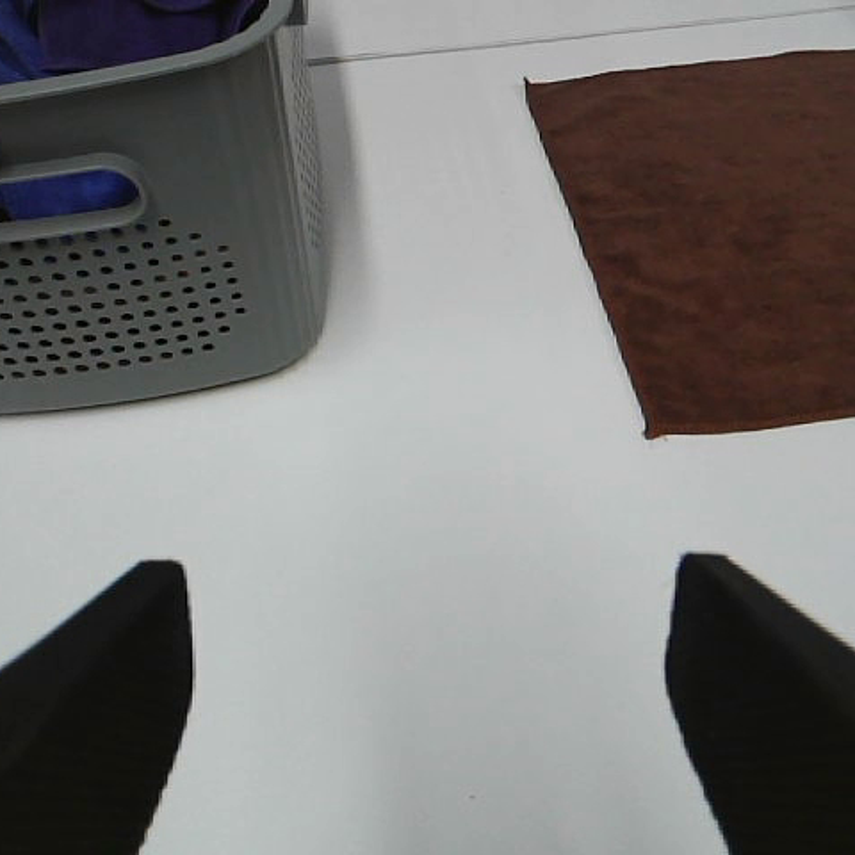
Input: Left or right: which direction should I push the grey perforated basket seen at <186, 289> to close its gap with the photo's centre line?
1. right
2. left
Output: 1. right
Input: What sign is the grey perforated basket seen at <186, 289>'s horizontal offset from centre if rightward counts as positive, positive or negative?
1. negative
2. positive
Output: 1. negative
